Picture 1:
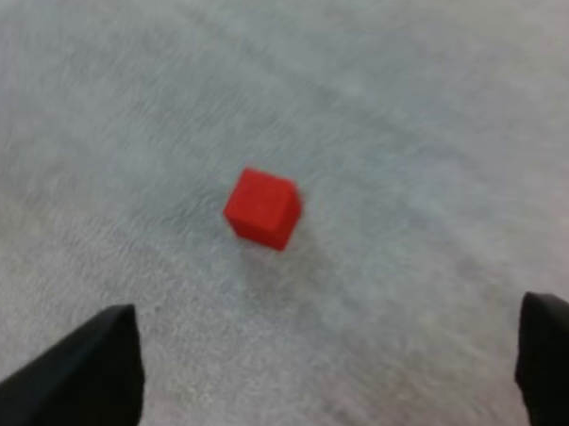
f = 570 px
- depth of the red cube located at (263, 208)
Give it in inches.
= 15.1
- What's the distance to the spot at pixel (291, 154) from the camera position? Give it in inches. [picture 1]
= 17.5
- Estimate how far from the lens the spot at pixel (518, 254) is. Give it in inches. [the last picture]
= 15.2
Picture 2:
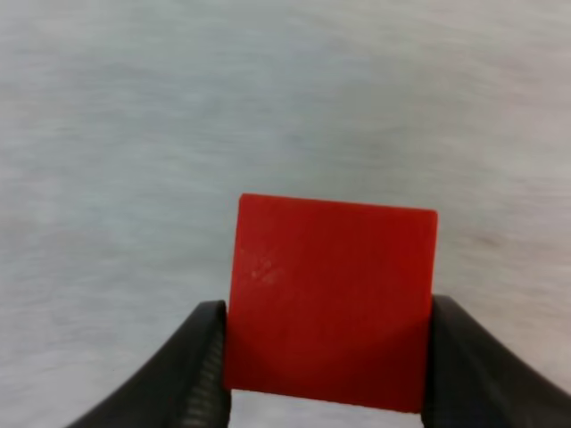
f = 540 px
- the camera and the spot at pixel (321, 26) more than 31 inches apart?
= no
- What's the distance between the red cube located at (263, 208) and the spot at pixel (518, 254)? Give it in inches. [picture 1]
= 6.9
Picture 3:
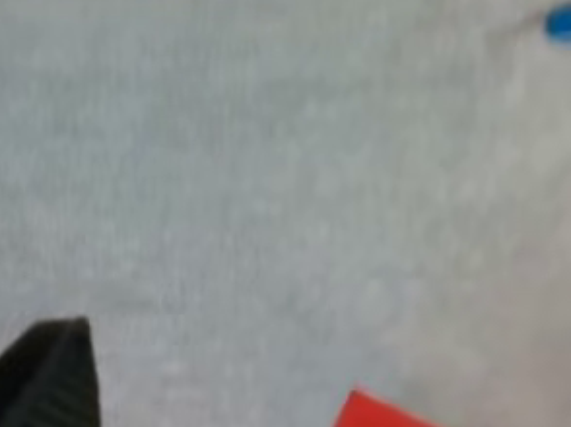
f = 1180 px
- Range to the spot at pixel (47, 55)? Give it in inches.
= 21.1
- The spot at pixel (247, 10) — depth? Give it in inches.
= 21.6
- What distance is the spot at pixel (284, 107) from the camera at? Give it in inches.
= 20.7
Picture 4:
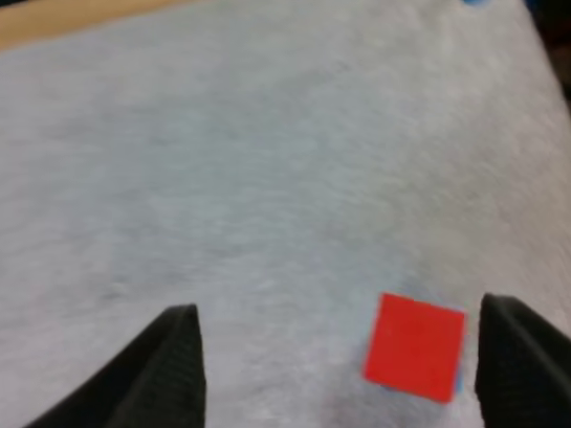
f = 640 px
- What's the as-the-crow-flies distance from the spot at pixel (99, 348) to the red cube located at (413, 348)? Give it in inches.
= 7.8
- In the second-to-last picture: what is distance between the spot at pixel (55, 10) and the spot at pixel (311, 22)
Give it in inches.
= 4.7
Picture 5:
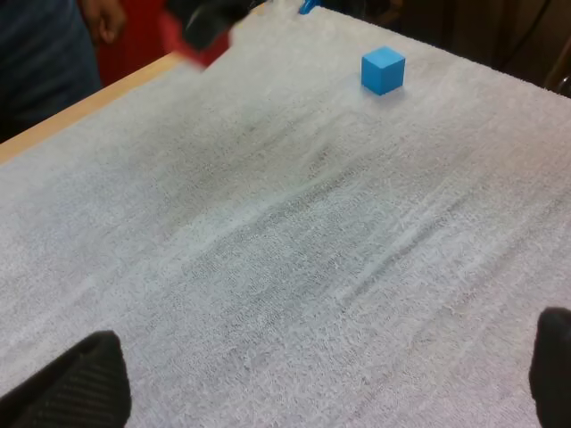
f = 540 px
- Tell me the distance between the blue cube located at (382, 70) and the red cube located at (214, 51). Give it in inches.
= 12.1
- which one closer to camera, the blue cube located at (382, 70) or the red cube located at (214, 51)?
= red cube
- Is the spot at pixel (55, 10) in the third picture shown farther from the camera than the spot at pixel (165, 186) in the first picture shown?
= yes
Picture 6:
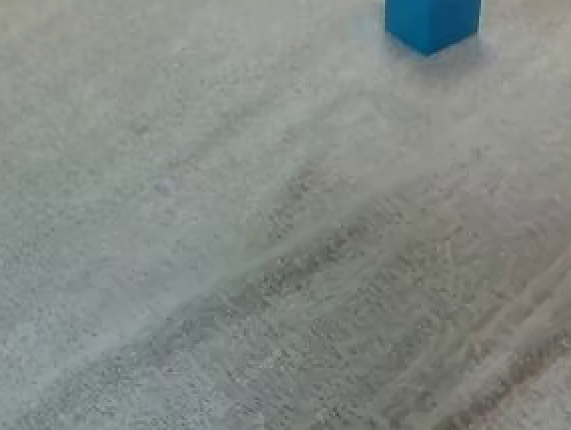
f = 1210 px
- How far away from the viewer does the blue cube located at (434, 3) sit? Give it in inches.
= 27.6
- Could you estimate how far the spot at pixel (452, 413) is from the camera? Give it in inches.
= 20.5
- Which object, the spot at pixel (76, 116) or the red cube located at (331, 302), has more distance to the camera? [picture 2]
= spot at pixel (76, 116)
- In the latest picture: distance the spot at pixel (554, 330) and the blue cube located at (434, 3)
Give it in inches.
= 8.9
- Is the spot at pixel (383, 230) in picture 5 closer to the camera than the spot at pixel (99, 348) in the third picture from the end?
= no
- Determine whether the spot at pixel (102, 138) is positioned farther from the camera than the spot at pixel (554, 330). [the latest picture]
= yes
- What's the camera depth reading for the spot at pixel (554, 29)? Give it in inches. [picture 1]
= 18.2
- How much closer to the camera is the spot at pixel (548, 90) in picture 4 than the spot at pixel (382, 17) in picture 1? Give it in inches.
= 4.2
